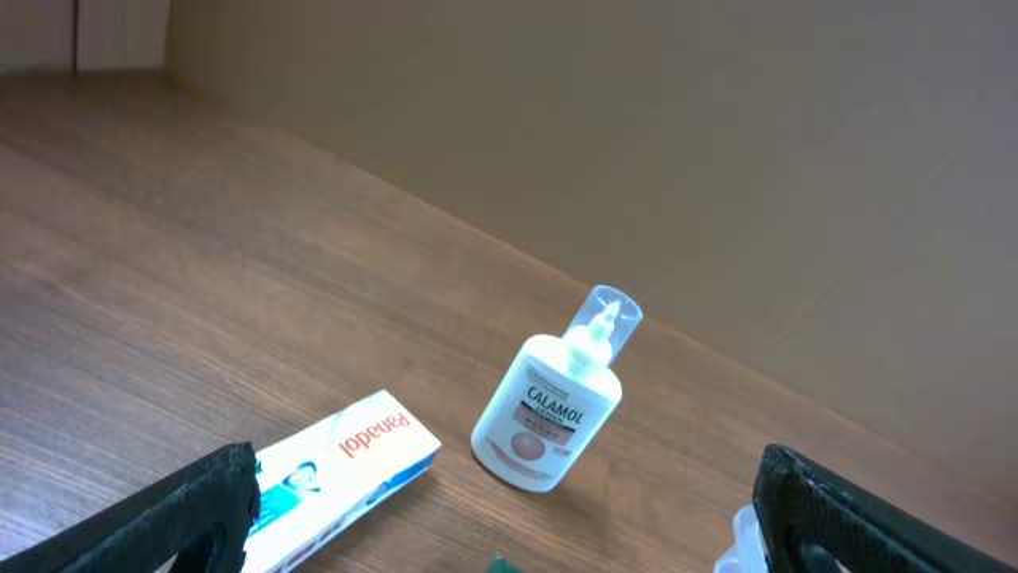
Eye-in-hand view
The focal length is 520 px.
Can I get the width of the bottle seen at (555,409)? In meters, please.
About 0.062m.

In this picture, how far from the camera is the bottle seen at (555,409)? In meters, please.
About 0.289m.

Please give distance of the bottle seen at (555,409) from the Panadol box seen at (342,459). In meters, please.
About 0.115m.

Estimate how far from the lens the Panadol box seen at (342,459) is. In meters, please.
About 0.252m.

